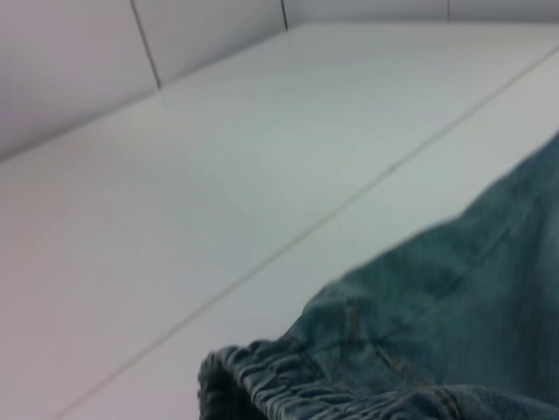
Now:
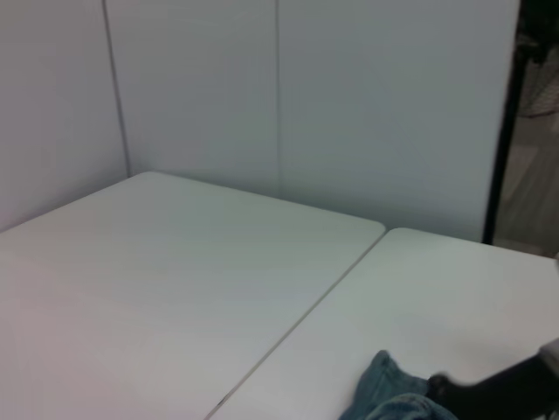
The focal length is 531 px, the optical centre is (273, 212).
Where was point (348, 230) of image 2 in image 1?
[532, 44]
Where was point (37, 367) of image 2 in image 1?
[214, 163]
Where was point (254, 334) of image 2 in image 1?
[423, 129]
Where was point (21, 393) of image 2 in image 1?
[201, 179]
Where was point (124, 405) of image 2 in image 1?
[293, 182]
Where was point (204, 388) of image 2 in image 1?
[371, 168]
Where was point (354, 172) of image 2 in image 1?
out of view
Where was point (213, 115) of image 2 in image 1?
out of view
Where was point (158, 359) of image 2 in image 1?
[323, 152]
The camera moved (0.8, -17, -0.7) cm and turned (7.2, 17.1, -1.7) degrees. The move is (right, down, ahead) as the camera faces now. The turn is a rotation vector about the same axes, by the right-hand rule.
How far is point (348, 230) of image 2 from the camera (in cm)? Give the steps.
Same point in image 1: (532, 44)
Lens distortion: small
Corrected for the turn = (532, 44) rotated by (-7.2, -17.1, 1.7) degrees = (355, 131)
Shift in y = 131 - 230 = -99 px
Pixels from centre = 131 - 212 = -81 px
Depth = (focal length * move down - pixels from centre * move ahead) / shift = (531 * (-17) - (-81) * (-0.7)) / (-99) = (-9027 - 56.7) / (-99) = -9083.7 / (-99) = 91.8 cm
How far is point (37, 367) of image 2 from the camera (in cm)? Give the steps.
Same point in image 1: (214, 163)
Lens distortion: small
Corrected for the turn = (214, 163) rotated by (-7.2, -17.1, 1.7) degrees = (44, 225)
Shift in y = 225 - 367 = -142 px
Pixels from centre = 225 - 212 = 13 px
Depth = (focal length * move down - pixels from centre * move ahead) / shift = (531 * (-17) - 13 * (-0.7)) / (-142) = (-9027 - (-9.1)) / (-142) = -9017.9 / (-142) = 63.5 cm
